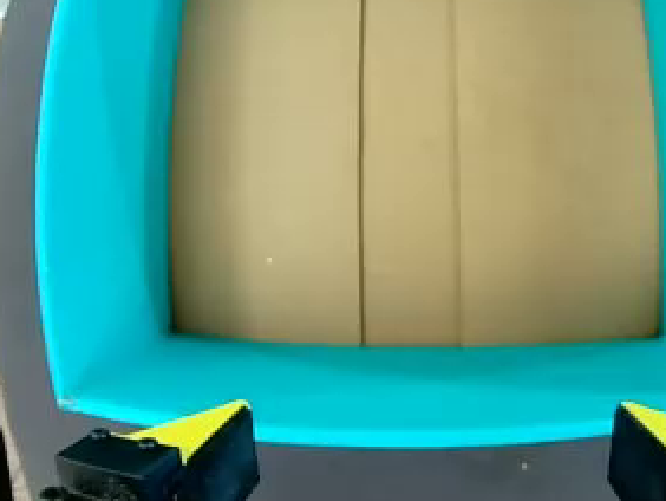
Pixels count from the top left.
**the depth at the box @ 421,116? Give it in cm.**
It's roughly 32.2 centimeters from the lens.

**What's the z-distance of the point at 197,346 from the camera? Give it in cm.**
I'd say 33.9 centimeters.

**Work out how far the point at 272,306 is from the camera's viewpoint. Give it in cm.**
That's 34.9 centimeters.

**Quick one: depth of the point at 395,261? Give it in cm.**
I'd estimate 33.1 centimeters.

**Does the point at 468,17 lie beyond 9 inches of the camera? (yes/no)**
Yes

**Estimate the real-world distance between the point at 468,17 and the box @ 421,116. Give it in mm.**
About 80 millimeters, straight-line.

